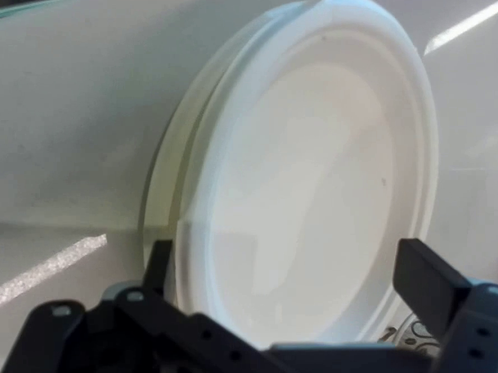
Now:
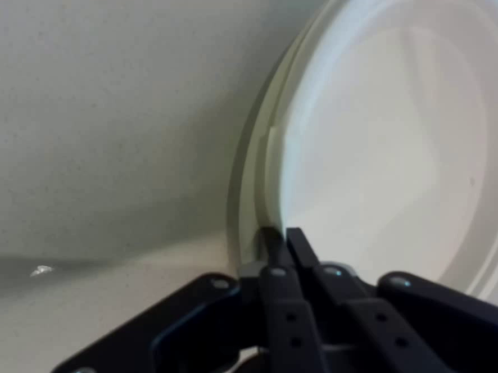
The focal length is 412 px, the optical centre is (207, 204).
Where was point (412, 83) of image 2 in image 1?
[381, 105]
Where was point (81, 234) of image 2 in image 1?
hidden
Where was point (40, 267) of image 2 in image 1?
hidden
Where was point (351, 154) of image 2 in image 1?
[340, 173]
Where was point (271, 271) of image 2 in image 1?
on the gripper
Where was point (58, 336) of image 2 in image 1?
hidden
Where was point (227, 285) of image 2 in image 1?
on the gripper
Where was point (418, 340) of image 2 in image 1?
on the gripper
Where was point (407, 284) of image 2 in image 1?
on the gripper
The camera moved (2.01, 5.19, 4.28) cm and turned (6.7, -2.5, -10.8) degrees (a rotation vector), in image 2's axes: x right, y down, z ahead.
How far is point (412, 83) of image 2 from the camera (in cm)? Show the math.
In image 1: (381, 105)
Lens distortion: small
With the camera's turn undone = (381, 105) rotated by (-6.7, 2.5, 10.8) degrees = (411, 189)
Parallax in y = 189 - 83 = 106 px
Pixels from centre = 189 - 204 = -15 px
Depth = (focal length * move down - pixels from centre * move ahead) / parallax = (412 * 5.19 - (-15) * 4.28) / 106 = (2138.28 - (-64.2)) / 106 = 2202.48 / 106 = 20.8 cm
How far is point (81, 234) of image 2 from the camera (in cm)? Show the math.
In image 1: hidden, so can't triangulate
Estimated depth: about 15.9 cm
